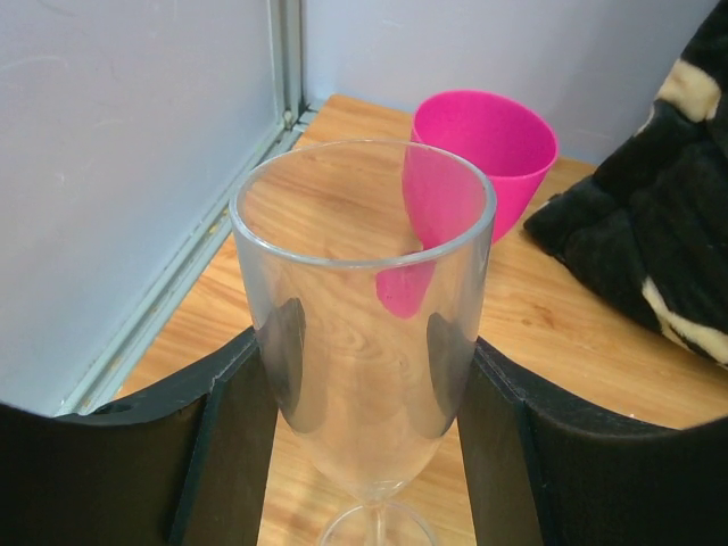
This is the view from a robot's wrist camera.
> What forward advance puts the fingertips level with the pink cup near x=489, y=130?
0.179 meters along the approach axis.
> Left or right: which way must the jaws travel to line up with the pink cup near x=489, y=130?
Confirmed: right.
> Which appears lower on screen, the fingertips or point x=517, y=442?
In the photo, point x=517, y=442 appears lower than the fingertips.
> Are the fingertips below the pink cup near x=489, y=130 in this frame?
Yes.
